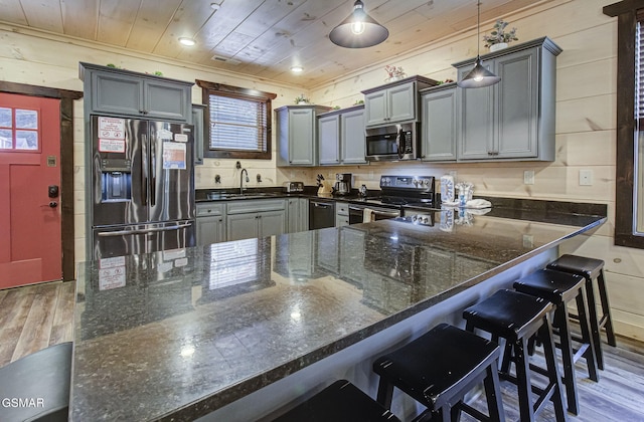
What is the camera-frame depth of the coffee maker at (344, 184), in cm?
491.0
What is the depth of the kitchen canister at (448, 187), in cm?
359.4
